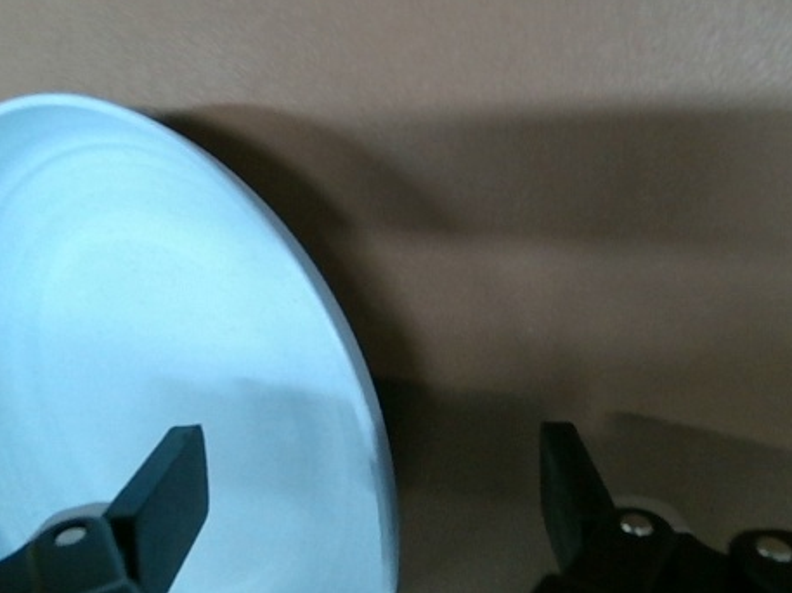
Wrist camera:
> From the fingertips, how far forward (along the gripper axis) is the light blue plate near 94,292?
Approx. 0.053 meters.
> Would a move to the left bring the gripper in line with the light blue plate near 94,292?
yes
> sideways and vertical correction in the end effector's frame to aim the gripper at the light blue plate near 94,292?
0.091 meters to the left, then 0.025 meters up.
